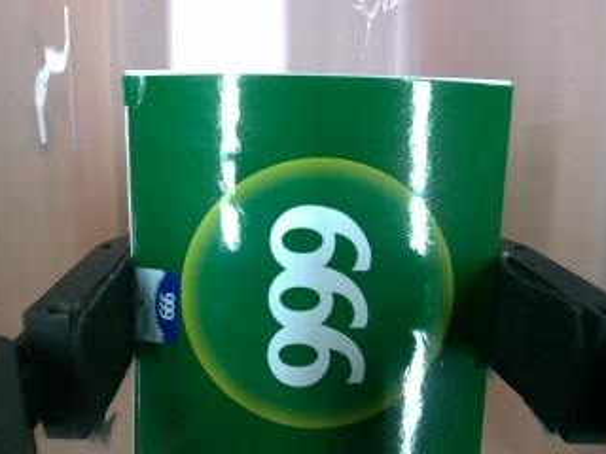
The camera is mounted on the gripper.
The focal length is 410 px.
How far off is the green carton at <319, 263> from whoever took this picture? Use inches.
Looking through the camera, the green carton at <319, 263> is about 3 inches away.
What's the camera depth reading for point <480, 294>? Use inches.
The camera is separated from point <480, 294> by 3 inches.
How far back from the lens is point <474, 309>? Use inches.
Relative to the camera, point <474, 309> sits at a depth of 3 inches.
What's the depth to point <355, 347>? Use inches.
From the lens, point <355, 347> is about 3 inches away.
